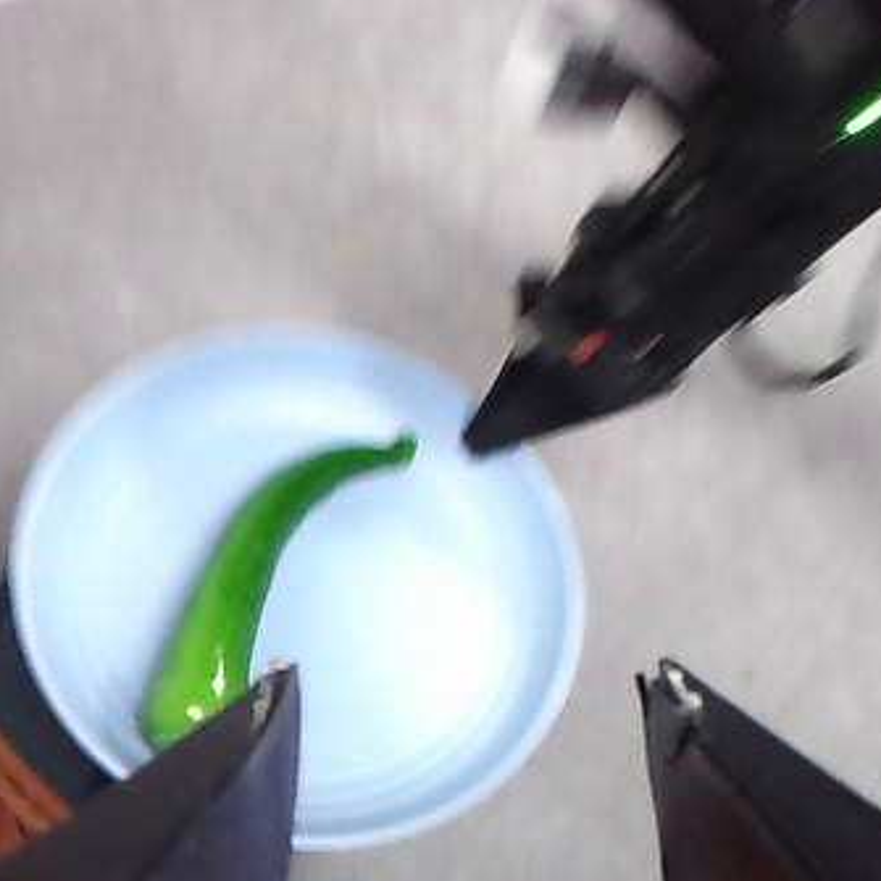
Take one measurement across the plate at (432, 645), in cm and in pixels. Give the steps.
Actual span: about 24.0 cm
Edges: (32, 471), (569, 686)
Apparent span = sqrt((569 - 32)^2 + (686 - 471)^2) = 578 px
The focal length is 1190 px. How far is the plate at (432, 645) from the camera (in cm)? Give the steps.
Depth = focal length * actual span / apparent span = 1190 * 24.0 / 578 = 49.4 cm
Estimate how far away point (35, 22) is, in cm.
78.9
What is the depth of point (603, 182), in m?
0.78
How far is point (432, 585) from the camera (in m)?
0.55
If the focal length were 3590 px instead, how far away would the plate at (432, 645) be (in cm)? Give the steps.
Depth = focal length * actual span / apparent span = 3590 * 24.0 / 578 = 149.1 cm
